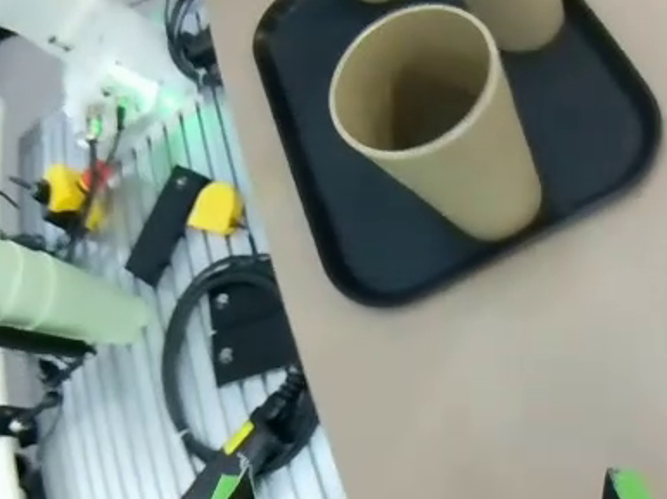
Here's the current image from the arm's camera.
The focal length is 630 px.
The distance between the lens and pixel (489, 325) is 15.9 inches.
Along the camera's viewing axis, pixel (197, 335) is 27.8 inches out.
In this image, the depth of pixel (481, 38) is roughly 11.6 inches.
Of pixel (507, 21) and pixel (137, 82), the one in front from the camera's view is pixel (507, 21).
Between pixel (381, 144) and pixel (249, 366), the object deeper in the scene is pixel (249, 366).
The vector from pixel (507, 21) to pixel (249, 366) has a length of 16.6 inches.
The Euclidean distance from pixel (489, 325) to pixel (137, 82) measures 24.5 inches.
